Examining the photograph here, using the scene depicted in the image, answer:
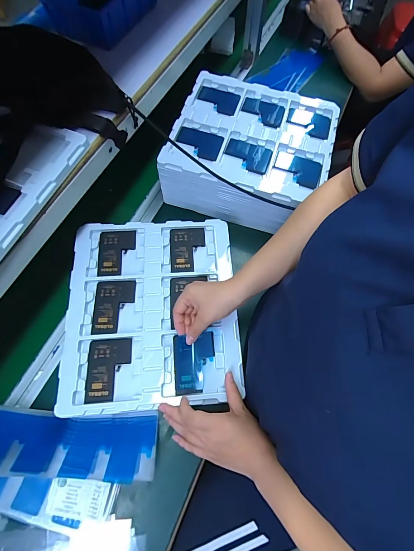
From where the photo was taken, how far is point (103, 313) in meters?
0.514

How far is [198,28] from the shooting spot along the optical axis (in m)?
0.562

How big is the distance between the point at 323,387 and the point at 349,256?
96mm

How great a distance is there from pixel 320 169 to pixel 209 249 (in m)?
0.267

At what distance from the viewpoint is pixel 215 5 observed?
0.592 m

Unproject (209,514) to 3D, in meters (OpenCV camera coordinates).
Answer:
(0.004, 0.362, 0.486)

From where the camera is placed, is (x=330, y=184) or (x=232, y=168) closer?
(x=330, y=184)

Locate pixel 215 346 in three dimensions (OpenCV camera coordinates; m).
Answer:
(0.014, 0.115, 0.503)

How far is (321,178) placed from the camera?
555 millimetres

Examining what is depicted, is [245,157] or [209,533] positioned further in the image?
[245,157]

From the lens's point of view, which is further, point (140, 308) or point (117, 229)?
point (117, 229)

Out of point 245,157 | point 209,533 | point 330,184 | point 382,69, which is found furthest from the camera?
point 382,69

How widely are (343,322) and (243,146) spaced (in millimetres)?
469

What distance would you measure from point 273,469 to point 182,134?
1.886 feet

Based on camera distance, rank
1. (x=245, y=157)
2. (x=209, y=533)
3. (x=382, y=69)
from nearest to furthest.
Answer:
(x=209, y=533) → (x=245, y=157) → (x=382, y=69)

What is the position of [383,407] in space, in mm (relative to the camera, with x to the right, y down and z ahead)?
(104, 77, 180)

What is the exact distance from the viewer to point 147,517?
0.484 m

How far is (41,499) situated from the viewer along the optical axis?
0.455m

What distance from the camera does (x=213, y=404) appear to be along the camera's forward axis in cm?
47.4

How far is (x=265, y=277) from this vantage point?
43.0 centimetres

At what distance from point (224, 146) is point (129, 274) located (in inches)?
12.13

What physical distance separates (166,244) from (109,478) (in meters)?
0.366

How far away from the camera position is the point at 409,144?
0.217 meters
